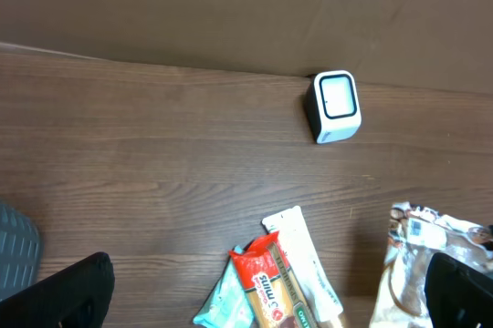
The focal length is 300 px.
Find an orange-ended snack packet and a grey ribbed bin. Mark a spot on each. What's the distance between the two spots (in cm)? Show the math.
Orange-ended snack packet: pixel (275, 295), depth ≈ 45.2 cm
Grey ribbed bin: pixel (6, 247), depth ≈ 35.6 cm
Offset across the image ≈ 34.4 cm
Depth offset = 45.2 - 35.6 = 9.6 cm
Total distance = √(offset across the image² + depth offset²) = √(34.4² + 9.6²) = 35.7 cm
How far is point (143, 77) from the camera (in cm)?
59.3
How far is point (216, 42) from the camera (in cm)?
57.1
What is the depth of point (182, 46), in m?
0.579
